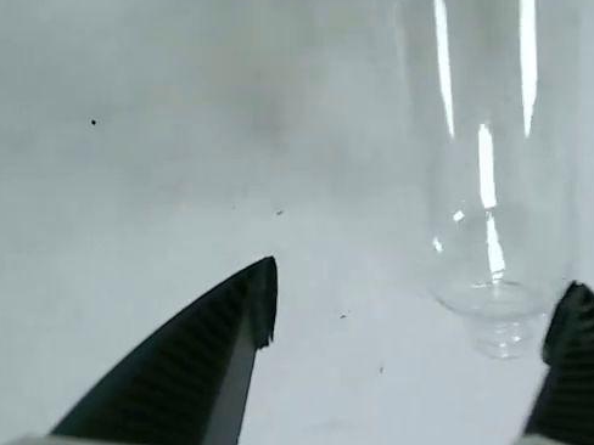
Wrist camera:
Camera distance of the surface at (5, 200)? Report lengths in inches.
Around 6.4 inches
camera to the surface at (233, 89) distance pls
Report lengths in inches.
Around 5.9 inches
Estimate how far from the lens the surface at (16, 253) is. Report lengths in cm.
Around 17.1 centimeters
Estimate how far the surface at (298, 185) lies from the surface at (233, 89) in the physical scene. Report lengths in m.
Around 0.033 meters
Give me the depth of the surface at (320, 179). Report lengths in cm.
Around 16.1 centimeters
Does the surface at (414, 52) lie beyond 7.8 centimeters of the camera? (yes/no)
Yes
